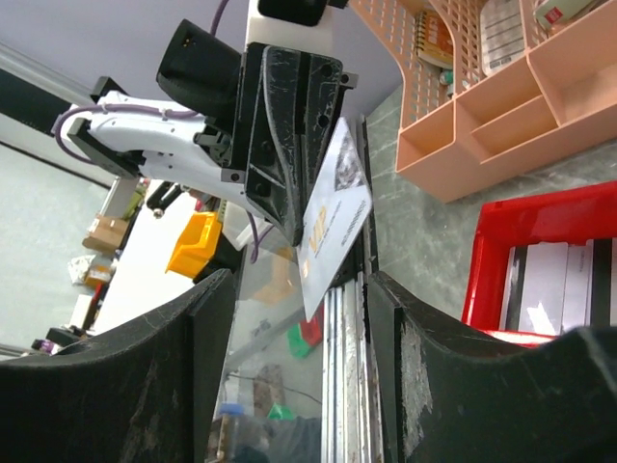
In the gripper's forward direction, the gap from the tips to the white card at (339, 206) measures 2 cm.
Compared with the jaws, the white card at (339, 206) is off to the right.
